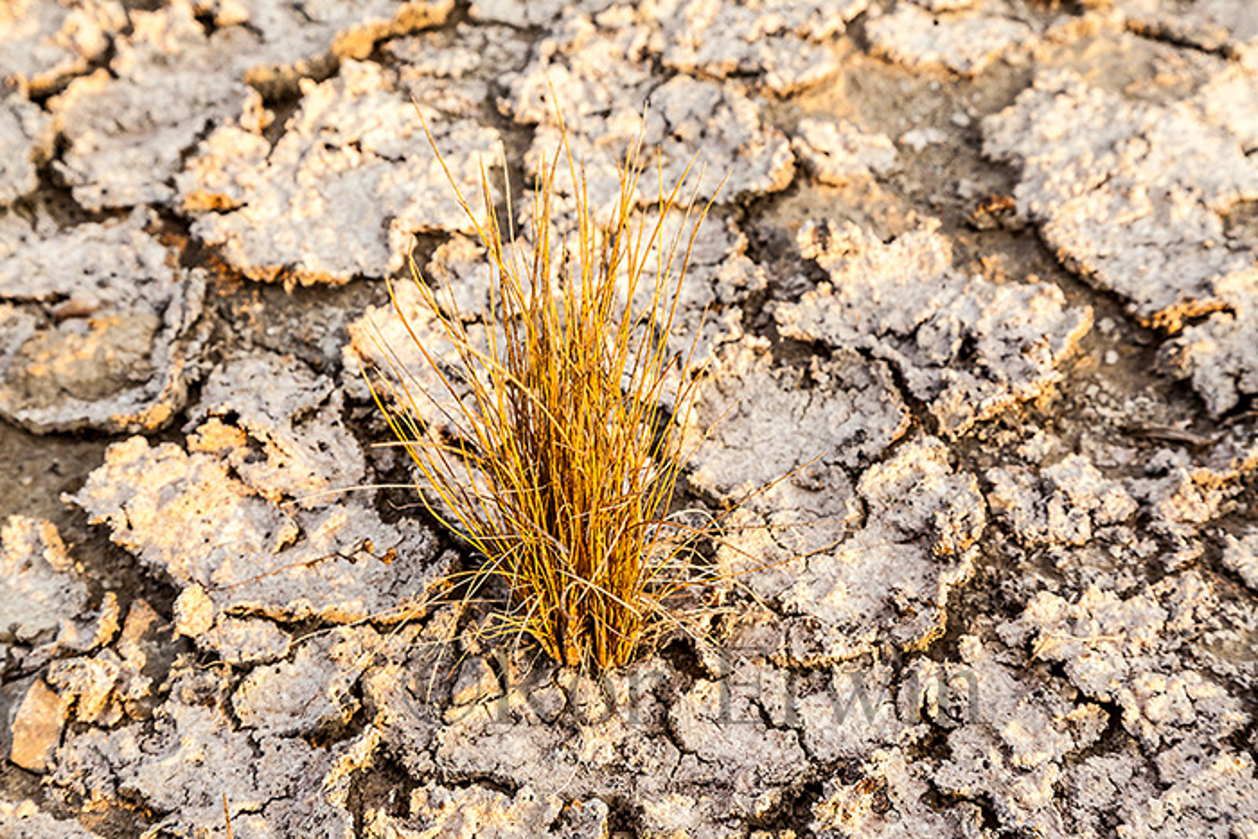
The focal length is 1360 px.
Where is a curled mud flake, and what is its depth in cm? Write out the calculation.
Location: (257, 536)
Opposite edges: (88, 482), (434, 582)
Size in the image = sqrt((434 - 88)**2 + (582 - 482)**2) = 360 px
Physical size ~ 10.0 cm
Distance from the camera = focal length * physical size / size in the image = 1360 * 10.0 / 360 = 37.8 cm
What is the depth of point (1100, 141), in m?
0.45
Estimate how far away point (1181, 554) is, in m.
0.37
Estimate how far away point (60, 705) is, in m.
0.35
